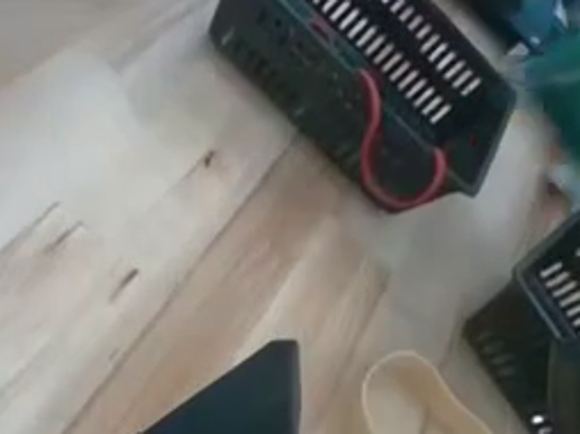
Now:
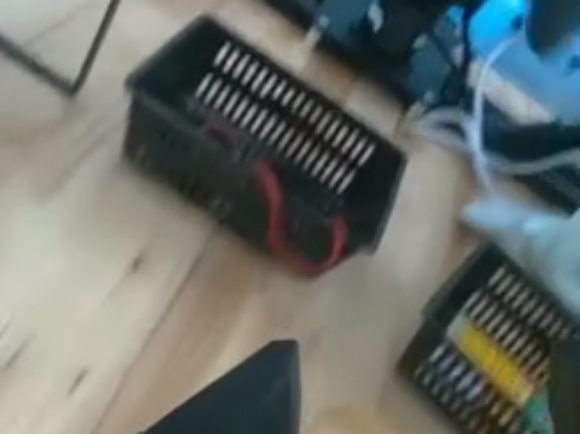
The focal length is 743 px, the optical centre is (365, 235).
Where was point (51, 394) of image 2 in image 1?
[96, 289]
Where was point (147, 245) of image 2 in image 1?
[221, 140]
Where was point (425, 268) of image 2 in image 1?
[510, 224]
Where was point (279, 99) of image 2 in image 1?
[387, 6]
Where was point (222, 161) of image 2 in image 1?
[322, 60]
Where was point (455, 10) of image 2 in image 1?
out of view
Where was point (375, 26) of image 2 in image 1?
out of view
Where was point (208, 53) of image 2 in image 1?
out of view
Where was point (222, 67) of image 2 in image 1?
out of view
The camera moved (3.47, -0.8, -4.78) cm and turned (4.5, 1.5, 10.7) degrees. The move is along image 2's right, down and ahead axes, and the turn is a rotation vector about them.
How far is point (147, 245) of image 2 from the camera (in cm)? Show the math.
In image 1: (221, 140)
Lens distortion: small
Without the rotation = (221, 140) rotated by (-4.5, -1.5, -10.7) degrees = (192, 228)
Shift in x = 192 - 147 = 45 px
Pixels from centre = 192 - 365 = -173 px
Depth = (focal length * move right - pixels from centre * move ahead) / shift = (743 * 3.47 - (-173) * (-4.78)) / 45 = (2578.21 - 826.94) / 45 = 1751.27 / 45 = 38.9 cm
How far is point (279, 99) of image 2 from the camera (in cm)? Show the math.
In image 1: (387, 6)
Lens distortion: small
Without the rotation = (387, 6) rotated by (-4.5, -1.5, -10.7) degrees = (331, 70)
Shift in x = 331 - 279 = 52 px
Pixels from centre = 331 - 365 = -34 px
Depth = (focal length * move right - pixels from centre * move ahead) / shift = (743 * 3.47 - (-34) * (-4.78)) / 52 = (2578.21 - 162.52) / 52 = 2415.69 / 52 = 46.5 cm
